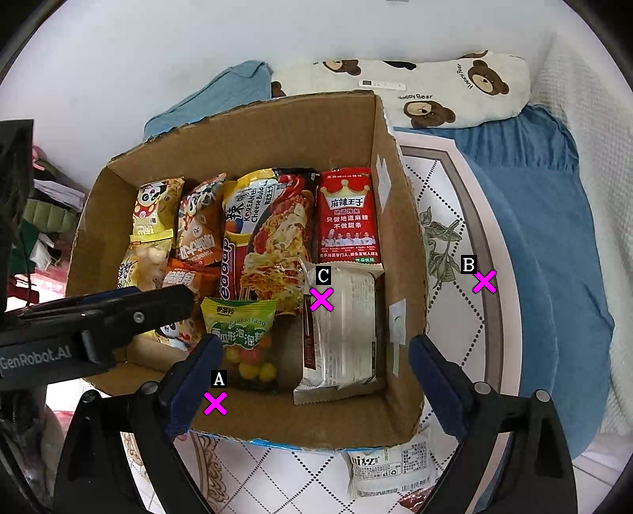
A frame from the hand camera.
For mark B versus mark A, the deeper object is mark B.
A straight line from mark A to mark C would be 11.2 centimetres long.
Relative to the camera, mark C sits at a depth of 17.2 centimetres.
